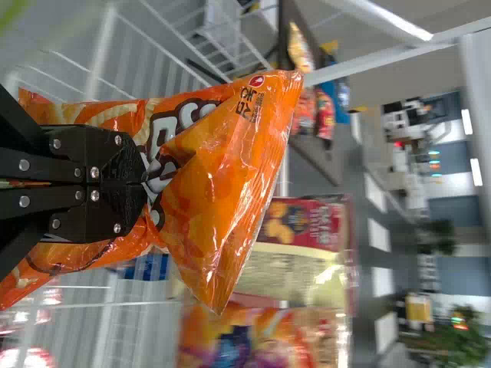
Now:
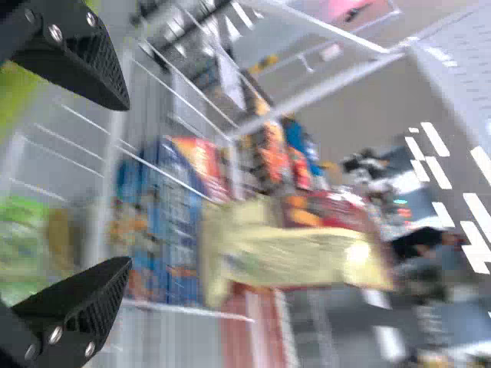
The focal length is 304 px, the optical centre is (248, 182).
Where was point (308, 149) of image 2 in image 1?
[341, 95]
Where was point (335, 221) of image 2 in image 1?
[308, 240]
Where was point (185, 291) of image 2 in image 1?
[158, 270]
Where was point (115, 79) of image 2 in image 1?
moved
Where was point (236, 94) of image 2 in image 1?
[274, 16]
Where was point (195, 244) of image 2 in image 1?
hidden
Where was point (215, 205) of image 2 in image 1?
hidden
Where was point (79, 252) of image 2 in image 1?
hidden
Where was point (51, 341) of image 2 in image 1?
on the gripper
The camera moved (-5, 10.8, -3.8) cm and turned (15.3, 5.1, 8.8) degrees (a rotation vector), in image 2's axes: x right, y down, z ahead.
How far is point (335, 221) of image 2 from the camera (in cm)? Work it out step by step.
In image 1: (308, 240)
Lens distortion: small
Without the rotation = (308, 240) rotated by (-15.3, -5.1, -8.8) degrees = (300, 320)
Shift in y = 320 − 221 = 99 px
Pixels from centre = 320 − 182 = 138 px
Depth = (focal length × move down − pixels from centre × move ahead) ÷ shift = (304 × 10.8 − 138 × (-3.8)) ÷ 99 = (3283.2 − (-524.4)) ÷ 99 = 3807.6 ÷ 99 = 38.5 cm
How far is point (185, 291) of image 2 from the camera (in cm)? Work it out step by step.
In image 1: (158, 270)
Lens distortion: small
Without the rotation = (158, 270) rotated by (-15.3, -5.1, -8.8) degrees = (137, 391)
Shift in y = 391 − 291 = 100 px
Pixels from centre = 391 − 182 = 209 px
Depth = (focal length × move down − pixels from centre × move ahead) ÷ shift = (304 × 10.8 − 209 × (-3.8)) ÷ 100 = (3283.2 − (-794.2)) ÷ 100 = 4077.4 ÷ 100 = 40.8 cm
